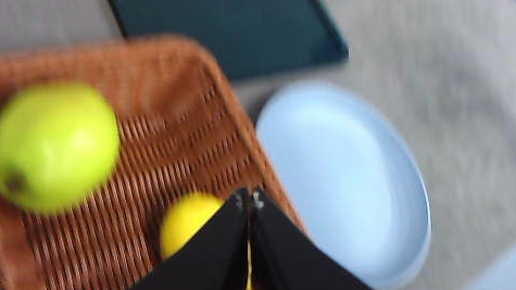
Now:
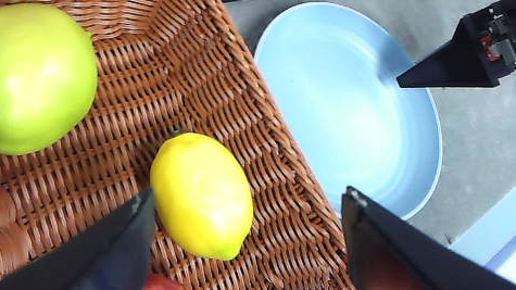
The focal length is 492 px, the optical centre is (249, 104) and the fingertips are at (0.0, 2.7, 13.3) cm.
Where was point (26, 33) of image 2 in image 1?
[62, 107]
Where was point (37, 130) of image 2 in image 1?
[65, 190]
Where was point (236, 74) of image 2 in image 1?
[239, 144]
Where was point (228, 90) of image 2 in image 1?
[232, 159]
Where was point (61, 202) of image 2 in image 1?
[76, 257]
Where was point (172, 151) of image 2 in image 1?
[179, 213]
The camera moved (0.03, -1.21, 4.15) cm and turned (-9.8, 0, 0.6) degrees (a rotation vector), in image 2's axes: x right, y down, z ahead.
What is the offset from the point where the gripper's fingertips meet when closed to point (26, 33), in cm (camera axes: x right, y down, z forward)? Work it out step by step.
Same point in image 1: (62, 107)
Lens distortion: small
With the camera's turn undone = (62, 107) rotated by (9.8, 0, -0.6) degrees = (59, 24)
Parallax in x = 59 - 26 = 33 px
Pixels from centre = 59 - 249 = -190 px
Depth = (focal length · move right - pixels from centre · move ahead) / parallax = (492 · 0.03 - (-190) · 4.15) / 33 = (14.76 - (-788.5)) / 33 = 803.26 / 33 = 24.3 cm
Right of the camera = (x - centre x) · depth / focal length = (26 - 249) · 24.3 / 492 = -11.0 cm
Down from the camera = (y - centre y) · depth / focal length = (33 - 104) · 24.3 / 492 = -3.5 cm
From the fingertips = (right, down, depth) - fingertips = (-11.0, -3.5, 24.3) - (0.0, 2.7, 13.3) = (-11.0, -6.2, 11.0) cm
Is that point where the fingertips would close? no
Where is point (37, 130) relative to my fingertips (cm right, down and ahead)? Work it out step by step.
Same point in image 1: (65, 190)
Lens distortion: small
With the camera's turn undone = (65, 190) rotated by (9.8, 0, -0.6) degrees = (68, 107)
Parallax in x = 68 - 37 = 31 px
Pixels from centre = 68 - 249 = -181 px
Depth = (focal length · move right - pixels from centre · move ahead) / parallax = (492 · 0.03 - (-181) · 4.15) / 31 = (14.76 - (-751.15)) / 31 = 765.91 / 31 = 24.7 cm
Right of the camera = (x - centre x) · depth / focal length = (37 - 249) · 24.7 / 492 = -10.6 cm
Down from the camera = (y - centre y) · depth / focal length = (130 - 104) · 24.7 / 492 = 1.3 cm
From the fingertips = (right, down, depth) - fingertips = (-10.6, 1.3, 24.7) - (0.0, 2.7, 13.3) = (-10.6, -1.4, 11.4) cm
Is that point where the fingertips would close? no
